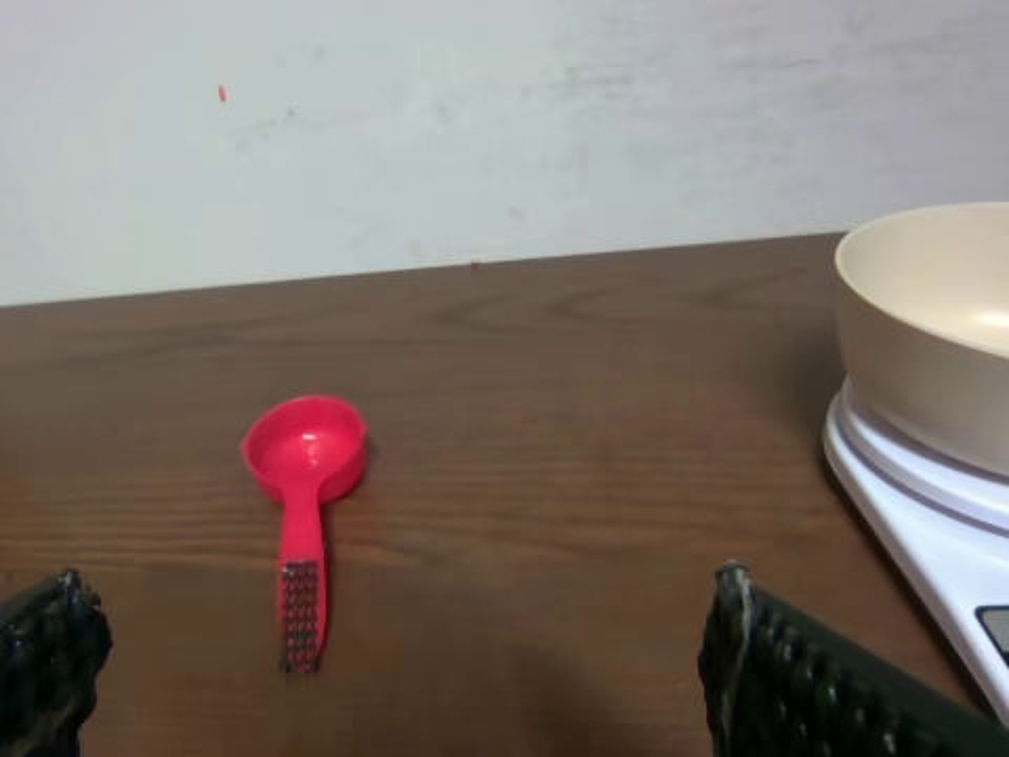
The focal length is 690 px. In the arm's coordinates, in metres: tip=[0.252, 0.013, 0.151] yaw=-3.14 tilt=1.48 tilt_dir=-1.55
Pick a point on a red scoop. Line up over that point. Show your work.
Red scoop: pixel (303, 448)
Going straight down, the gripper lands: below the image
Error right in the image ≈ -0.080 m
Error up in the image ≈ 0.243 m
Image right, in the arm's axes = (cos(yaw), sin(yaw)) = (cos(-3.14), sin(-3.14)) = (-1.000, -0.002)
Image up, in the arm's axes = (-sin(yaw), cos(yaw)) = (0.002, -1.000)
Move = error right * image right + error up * image up = -0.080 * (-1.000, -0.002) + 0.243 * (0.002, -1.000) = (0.080, -0.243) m
New position = tip + move = (0.252, 0.013) + (0.080, -0.243) = (0.332, -0.230) m
Length of the move = sqrt(0.080^2 + (-0.243)^2) = 0.256 m
Lined up already (within 0.02 m)? 0.256 >= 0.02, so no
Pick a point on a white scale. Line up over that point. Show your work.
White scale: pixel (976, 528)
Going straight down, the gripper lands: below the image
Error right in the image ≈ 0.204 m
Error up in the image ≈ 0.133 m
Image right, in the arm's axes = (cos(yaw), sin(yaw)) = (cos(-3.14), sin(-3.14)) = (-1.000, -0.002)
Image up, in the arm's axes = (-sin(yaw), cos(yaw)) = (0.002, -1.000)
Move = error right * image right + error up * image up = 0.204 * (-1.000, -0.002) + 0.133 * (0.002, -1.000) = (-0.204, -0.133) m
New position = tip + move = (0.252, 0.013) + (-0.204, -0.133) = (0.048, -0.120) m
Length of the move = sqrt((-0.204)^2 + (-0.133)^2) = 0.244 m
Lined up already (within 0.02 m)? 0.244 >= 0.02, so no
